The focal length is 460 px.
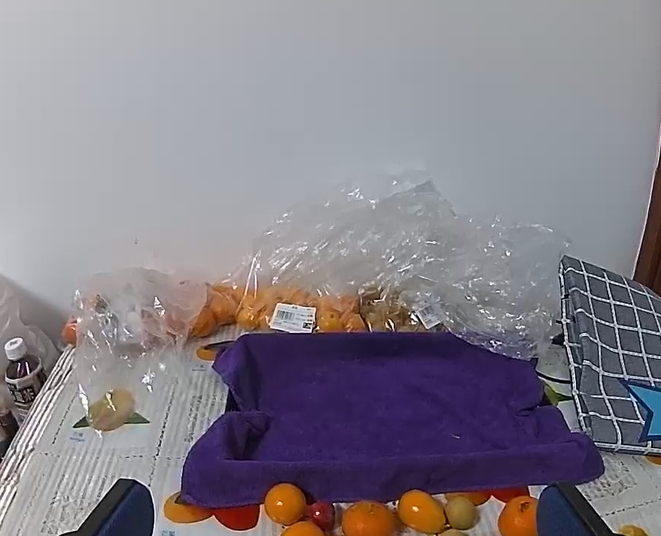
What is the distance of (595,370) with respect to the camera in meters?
0.491

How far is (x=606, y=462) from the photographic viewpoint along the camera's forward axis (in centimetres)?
38.8

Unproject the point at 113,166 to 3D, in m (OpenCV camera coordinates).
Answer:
(-0.315, -0.160, 0.618)

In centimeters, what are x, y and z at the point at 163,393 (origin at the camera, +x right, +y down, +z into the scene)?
(-19.1, 13.7, 48.9)

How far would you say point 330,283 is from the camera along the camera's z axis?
0.637 m

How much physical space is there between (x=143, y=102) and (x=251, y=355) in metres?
0.387

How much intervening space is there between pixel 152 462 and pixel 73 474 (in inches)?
3.34

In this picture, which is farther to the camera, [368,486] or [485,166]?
[485,166]

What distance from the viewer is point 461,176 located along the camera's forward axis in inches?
26.51

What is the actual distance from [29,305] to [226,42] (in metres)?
0.532

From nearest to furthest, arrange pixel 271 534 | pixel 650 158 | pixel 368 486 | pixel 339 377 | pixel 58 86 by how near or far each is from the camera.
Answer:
pixel 271 534 → pixel 368 486 → pixel 339 377 → pixel 58 86 → pixel 650 158

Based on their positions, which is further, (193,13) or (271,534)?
(193,13)

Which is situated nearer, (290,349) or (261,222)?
(290,349)

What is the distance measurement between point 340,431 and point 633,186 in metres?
0.669

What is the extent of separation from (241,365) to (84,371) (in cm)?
17.9

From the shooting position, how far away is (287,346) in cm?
53.5

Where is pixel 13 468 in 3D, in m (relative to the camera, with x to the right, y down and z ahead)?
(-0.334, 0.189, 0.363)

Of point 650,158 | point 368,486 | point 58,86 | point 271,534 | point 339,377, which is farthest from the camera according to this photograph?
point 650,158

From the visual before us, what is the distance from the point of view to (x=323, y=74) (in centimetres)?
60.2

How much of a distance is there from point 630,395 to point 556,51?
512 millimetres

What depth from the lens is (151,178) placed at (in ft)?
2.077

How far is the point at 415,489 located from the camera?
360mm

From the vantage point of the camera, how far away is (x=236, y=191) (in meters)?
0.654
